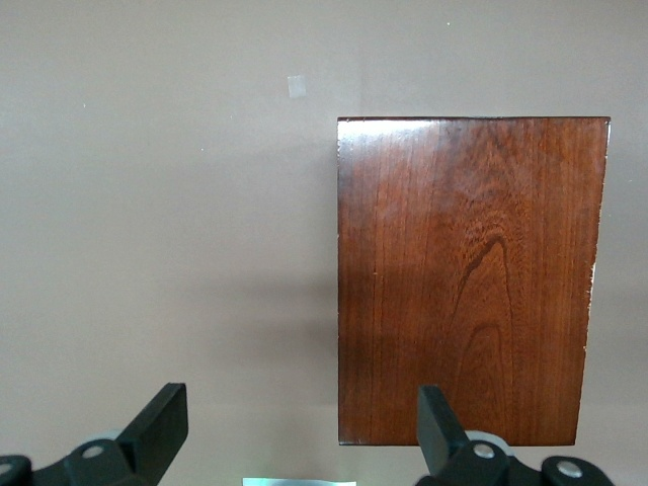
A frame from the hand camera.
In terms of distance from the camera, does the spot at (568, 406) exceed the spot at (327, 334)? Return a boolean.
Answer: false
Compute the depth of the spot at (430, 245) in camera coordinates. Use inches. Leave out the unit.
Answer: 15.2
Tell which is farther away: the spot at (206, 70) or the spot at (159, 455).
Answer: spot at (206, 70)
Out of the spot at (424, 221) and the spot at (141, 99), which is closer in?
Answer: spot at (424, 221)
